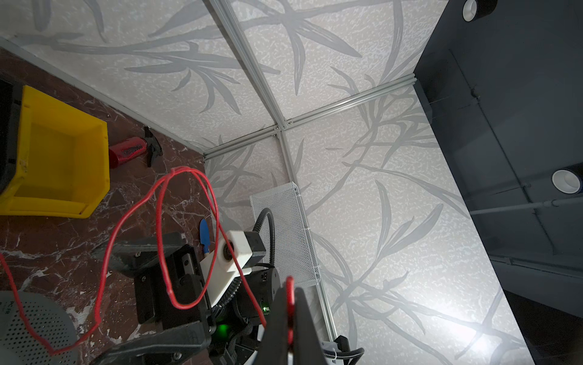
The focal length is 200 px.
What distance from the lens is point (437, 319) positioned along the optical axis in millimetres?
686

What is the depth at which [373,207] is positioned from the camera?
0.794m

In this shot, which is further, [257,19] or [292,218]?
[292,218]

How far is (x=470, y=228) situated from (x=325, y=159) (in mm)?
557

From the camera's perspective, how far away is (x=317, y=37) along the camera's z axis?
0.568m

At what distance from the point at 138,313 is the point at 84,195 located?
30.9 centimetres

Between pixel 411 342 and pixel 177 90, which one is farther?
pixel 411 342

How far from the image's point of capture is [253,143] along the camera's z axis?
37.53 inches

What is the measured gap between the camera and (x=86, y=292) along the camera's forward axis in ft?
1.264

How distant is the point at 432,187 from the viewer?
760 millimetres

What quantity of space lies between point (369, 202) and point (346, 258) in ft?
0.728

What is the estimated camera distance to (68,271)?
368 mm

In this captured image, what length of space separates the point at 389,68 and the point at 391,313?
0.827 meters

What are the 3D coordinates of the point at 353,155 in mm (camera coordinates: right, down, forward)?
(263, -102, 847)

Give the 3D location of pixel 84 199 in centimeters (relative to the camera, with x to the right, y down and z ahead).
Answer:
(-39.6, 3.2, 39.3)

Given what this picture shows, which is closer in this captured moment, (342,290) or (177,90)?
(177,90)

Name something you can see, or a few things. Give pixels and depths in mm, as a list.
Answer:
- yellow bin [60, 151]: 401 mm

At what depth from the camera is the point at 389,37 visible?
626 mm
